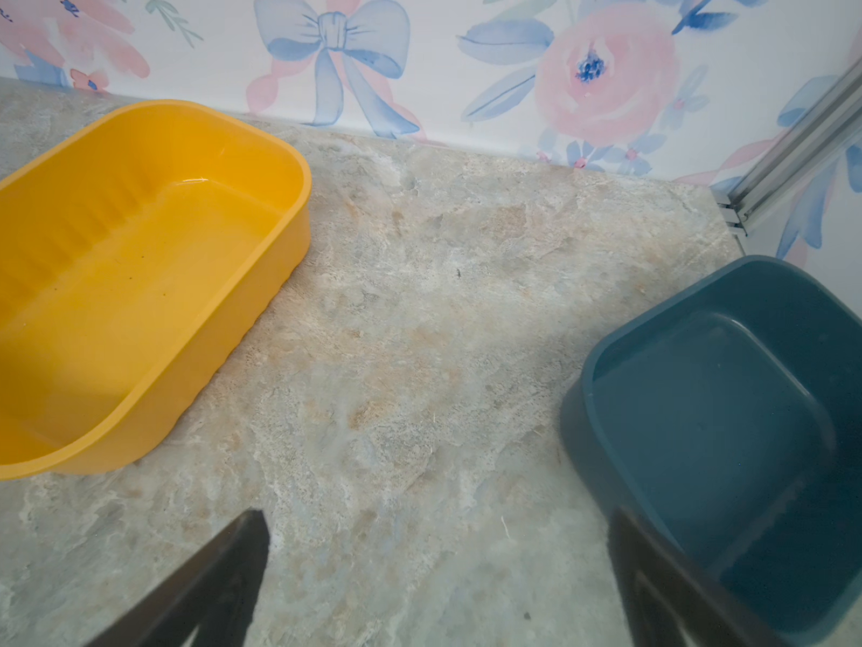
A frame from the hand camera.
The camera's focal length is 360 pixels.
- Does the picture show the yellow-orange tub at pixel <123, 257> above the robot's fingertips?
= yes
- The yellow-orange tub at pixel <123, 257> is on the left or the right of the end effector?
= left
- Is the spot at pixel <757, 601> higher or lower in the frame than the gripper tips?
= lower
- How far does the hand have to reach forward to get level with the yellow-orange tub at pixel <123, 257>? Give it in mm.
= 212
